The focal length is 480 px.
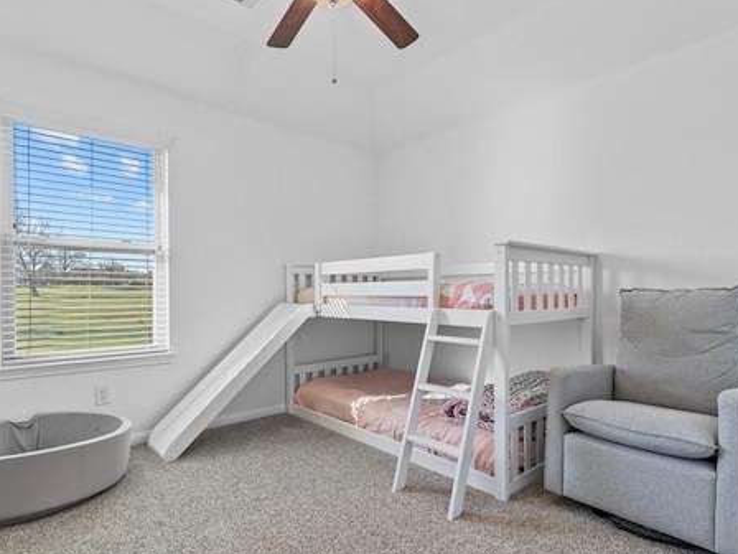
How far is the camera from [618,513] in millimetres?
1943

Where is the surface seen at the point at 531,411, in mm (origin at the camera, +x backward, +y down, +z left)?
(-2439, 696, -838)

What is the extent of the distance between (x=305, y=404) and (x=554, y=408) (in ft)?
6.67

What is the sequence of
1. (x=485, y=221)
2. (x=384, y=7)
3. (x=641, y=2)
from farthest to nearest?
1. (x=485, y=221)
2. (x=641, y=2)
3. (x=384, y=7)

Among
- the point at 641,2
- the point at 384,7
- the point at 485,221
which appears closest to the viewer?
the point at 384,7

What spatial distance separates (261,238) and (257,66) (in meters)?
1.22

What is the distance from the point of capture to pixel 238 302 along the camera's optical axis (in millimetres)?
3592

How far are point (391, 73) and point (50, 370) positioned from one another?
307cm

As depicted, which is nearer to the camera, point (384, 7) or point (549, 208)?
point (384, 7)

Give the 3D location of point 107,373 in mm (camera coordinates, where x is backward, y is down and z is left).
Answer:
(-2995, 616, 1662)

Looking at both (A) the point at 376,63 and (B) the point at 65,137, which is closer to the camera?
(B) the point at 65,137

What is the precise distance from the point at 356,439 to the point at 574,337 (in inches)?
62.0

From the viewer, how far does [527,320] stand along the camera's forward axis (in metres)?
2.46

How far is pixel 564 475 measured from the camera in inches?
83.9

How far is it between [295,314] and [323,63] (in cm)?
182

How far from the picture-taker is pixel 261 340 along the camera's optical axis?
3380 mm

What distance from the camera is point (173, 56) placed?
305cm

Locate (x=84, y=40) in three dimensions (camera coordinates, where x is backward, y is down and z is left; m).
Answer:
(-2.79, -1.36, 1.64)

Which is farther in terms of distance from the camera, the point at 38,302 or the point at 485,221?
the point at 485,221

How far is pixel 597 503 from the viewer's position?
2.01 metres

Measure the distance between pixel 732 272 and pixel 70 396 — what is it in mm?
3811

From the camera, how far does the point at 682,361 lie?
222cm

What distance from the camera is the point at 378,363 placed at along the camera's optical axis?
172 inches
